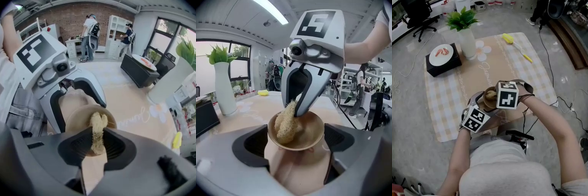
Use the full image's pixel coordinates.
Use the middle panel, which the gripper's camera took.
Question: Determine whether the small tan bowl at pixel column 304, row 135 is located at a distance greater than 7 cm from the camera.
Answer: Yes

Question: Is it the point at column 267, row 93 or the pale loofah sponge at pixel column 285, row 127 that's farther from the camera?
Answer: The point at column 267, row 93

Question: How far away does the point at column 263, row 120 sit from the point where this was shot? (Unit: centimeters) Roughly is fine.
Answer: About 19 cm

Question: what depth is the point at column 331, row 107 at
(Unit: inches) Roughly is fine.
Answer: About 11 in

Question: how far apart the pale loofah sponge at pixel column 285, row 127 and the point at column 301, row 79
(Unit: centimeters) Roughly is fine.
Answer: About 12 cm

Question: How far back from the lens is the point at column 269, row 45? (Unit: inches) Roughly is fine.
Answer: About 93 in

